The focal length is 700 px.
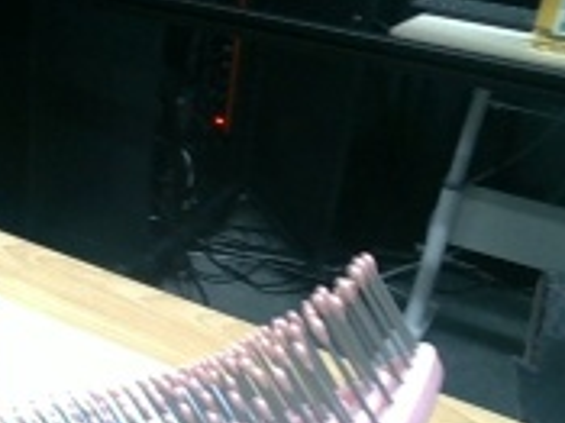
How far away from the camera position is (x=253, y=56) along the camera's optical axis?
77.42 inches

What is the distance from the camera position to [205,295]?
67.20 inches

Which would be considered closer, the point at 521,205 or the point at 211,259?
the point at 521,205

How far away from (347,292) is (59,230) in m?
1.624

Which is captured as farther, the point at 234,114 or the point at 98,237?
the point at 234,114

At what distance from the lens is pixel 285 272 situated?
185.4 cm

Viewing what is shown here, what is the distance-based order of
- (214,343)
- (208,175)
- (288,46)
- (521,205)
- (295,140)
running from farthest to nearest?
(208,175), (295,140), (521,205), (288,46), (214,343)

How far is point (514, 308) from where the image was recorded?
75.97 inches

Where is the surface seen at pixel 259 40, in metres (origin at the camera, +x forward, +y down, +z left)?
(1.049, -0.248, 0.037)

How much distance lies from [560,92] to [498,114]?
737 millimetres

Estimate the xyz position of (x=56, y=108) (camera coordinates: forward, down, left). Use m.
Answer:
(1.534, -0.230, 0.505)

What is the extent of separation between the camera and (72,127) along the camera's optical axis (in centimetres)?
154.6

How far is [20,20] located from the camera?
143.7 centimetres

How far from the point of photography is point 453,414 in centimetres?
41.6

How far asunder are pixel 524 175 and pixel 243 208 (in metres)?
0.788

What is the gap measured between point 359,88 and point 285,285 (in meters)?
0.520

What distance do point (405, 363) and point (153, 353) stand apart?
0.988 ft

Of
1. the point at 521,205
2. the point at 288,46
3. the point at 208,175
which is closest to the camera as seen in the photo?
the point at 288,46

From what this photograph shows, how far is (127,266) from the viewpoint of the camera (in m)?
1.659

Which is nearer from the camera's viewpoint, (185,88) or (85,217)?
(85,217)

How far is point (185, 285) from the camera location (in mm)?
1740

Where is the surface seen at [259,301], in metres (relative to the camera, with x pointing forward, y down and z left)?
(1.718, 0.223, 0.059)

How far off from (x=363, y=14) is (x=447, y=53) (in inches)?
22.45
